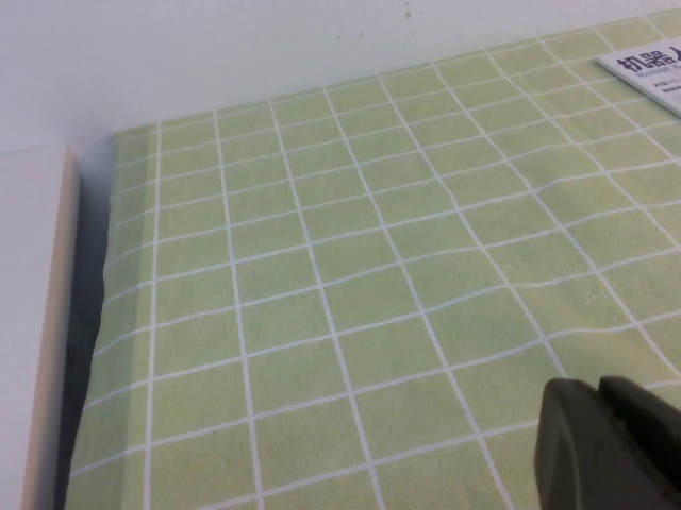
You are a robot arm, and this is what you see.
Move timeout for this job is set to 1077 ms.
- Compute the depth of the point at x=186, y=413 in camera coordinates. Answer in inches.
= 13.0
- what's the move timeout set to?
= The move timeout is 1077 ms.
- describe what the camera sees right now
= A surface covered with a green and white checked cloth, with a printed sign partly in view at the top right, a pale panel on the left and dark gripper tips at the bottom right.
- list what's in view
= checked cloth, printed sign or paper, pale panel, wall, dark gripper tips
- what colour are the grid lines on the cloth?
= The grid lines are white.
